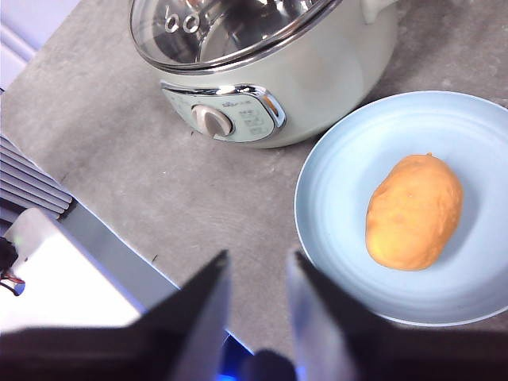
Prompt: How long do you think the potato is?
Response: 0.089 m.

Prompt: What distance is the plate from the camera at?
Response: 0.335 m.

Prompt: Depth estimate for the steamer, please.
Response: 0.288 m.

